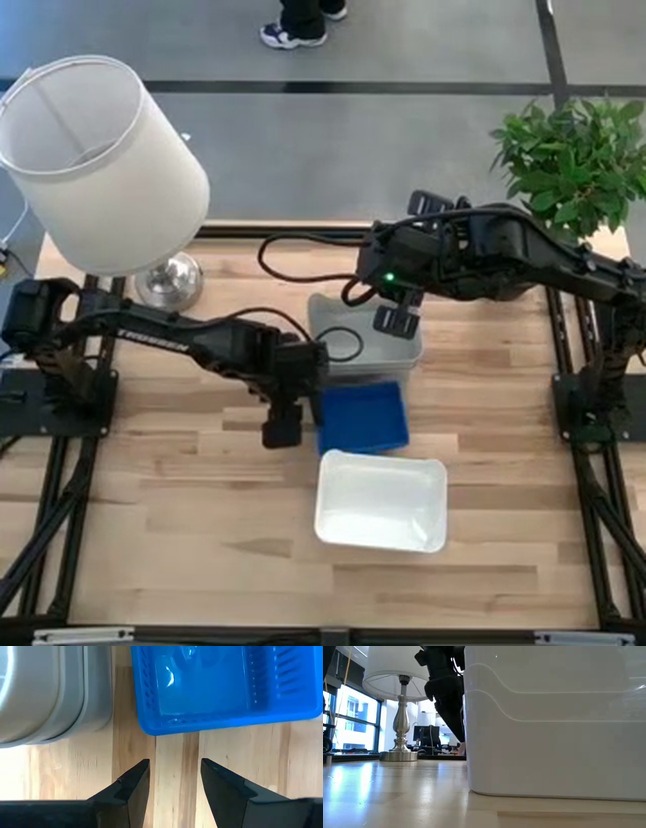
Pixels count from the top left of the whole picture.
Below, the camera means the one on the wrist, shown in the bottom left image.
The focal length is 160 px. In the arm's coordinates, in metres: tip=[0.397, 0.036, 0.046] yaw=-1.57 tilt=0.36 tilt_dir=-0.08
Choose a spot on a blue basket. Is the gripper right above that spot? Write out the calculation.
Blue basket: at (221, 687)
Spot straight below the gripper: (170, 757)
Gap right in the image ≈ 0.052 m
Gap up in the image ≈ 0.071 m
Image right, in the arm's axes = (cos(yaw), sin(yaw)) = (cos(-1.57), sin(-1.57)) = (0.001, -1.000)
Image up, in the arm's axes = (-sin(yaw), cos(yaw)) = (1.000, 0.001)
Move = gap right · image right + gap up · image up = 0.052 · (0.001, -1.000) + 0.071 · (1.000, 0.001) = (0.071, -0.052) m
Goal = tip + move = (0.397, 0.036) + (0.071, -0.052) = (0.468, -0.016) m
Length of the move = √(0.071² + (-0.052)²) = 0.088 m
Lined up (within 0.02 m)? 0.088 ≥ 0.02, so no
